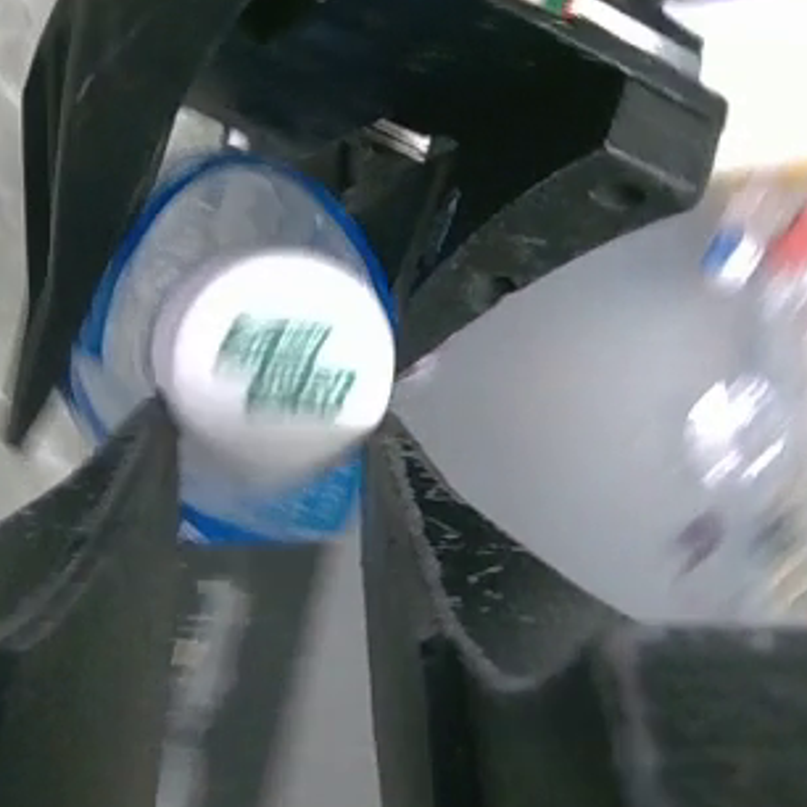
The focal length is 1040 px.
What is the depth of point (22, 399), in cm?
19.2
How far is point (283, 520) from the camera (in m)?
0.178
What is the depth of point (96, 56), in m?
0.145
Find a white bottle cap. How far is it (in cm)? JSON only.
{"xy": [275, 344], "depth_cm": 13.1}
